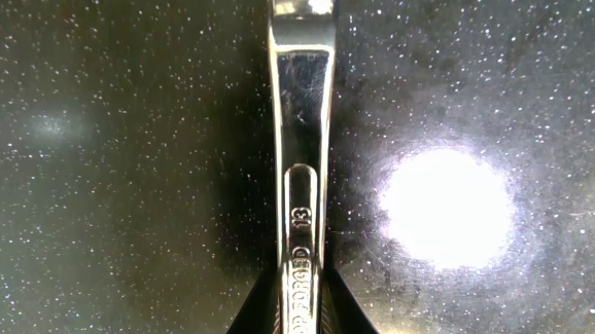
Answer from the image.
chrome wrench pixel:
(x=303, y=105)
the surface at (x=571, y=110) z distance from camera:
8.7 centimetres
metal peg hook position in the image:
not found
